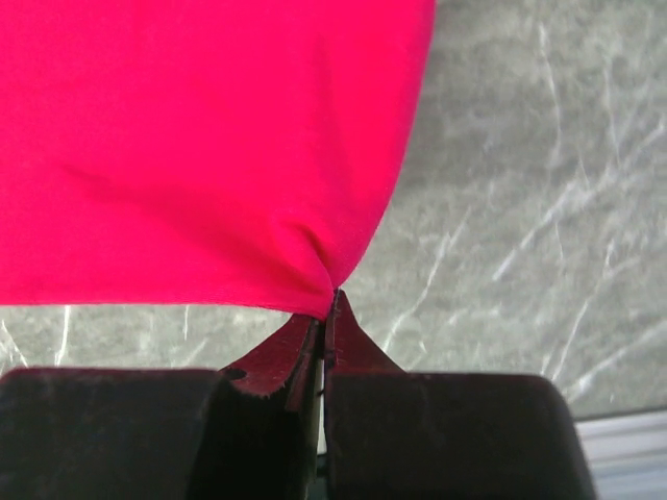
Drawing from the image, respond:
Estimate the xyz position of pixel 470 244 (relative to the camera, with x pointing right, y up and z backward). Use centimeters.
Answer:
(8.6, 0.2, -27.5)

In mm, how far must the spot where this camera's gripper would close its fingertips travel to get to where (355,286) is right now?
130

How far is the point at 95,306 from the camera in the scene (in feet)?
0.871

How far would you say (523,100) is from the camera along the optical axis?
9.61 inches

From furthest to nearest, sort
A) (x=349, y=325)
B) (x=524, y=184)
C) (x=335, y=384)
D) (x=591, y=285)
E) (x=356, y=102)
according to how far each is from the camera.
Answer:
(x=591, y=285) > (x=524, y=184) > (x=356, y=102) > (x=349, y=325) > (x=335, y=384)

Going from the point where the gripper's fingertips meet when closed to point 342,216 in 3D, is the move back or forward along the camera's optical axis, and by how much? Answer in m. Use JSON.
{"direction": "forward", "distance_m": 0.075}

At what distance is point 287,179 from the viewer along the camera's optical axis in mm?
226

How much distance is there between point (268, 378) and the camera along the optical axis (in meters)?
0.071

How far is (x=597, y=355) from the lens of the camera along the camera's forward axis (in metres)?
0.319

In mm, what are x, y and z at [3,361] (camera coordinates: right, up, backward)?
(-229, -77, -275)

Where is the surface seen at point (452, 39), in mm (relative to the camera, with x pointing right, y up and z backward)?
(63, 118, -229)

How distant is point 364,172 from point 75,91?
0.157 meters

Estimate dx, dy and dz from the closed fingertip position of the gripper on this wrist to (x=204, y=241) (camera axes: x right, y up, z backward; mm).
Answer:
(-73, 22, -84)

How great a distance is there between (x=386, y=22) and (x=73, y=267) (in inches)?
8.63

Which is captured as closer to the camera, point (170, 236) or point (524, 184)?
point (170, 236)

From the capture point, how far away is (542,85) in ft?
0.794

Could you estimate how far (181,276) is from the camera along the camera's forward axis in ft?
0.781

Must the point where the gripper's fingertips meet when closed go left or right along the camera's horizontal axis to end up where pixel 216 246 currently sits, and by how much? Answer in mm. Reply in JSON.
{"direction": "left", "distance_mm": 66}

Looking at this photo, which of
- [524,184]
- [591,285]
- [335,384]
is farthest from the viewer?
[591,285]

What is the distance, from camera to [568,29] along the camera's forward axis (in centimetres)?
23.2

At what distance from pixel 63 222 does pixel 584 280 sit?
0.340 m

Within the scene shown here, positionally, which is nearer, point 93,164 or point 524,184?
point 93,164

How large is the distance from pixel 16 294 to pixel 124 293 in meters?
0.065

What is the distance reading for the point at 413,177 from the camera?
255 mm

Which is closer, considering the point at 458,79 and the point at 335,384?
the point at 335,384

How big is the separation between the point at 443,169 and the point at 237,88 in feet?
0.426

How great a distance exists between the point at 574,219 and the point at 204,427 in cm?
29.7
